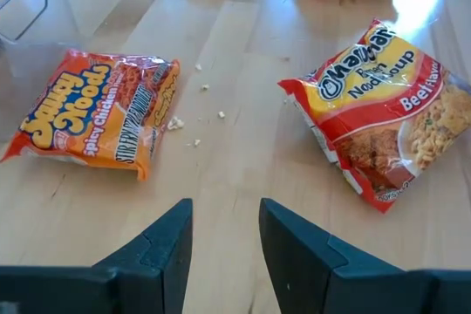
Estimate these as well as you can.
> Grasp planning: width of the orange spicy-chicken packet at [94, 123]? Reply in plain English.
The orange spicy-chicken packet at [94, 123] is roughly 103 millimeters across.
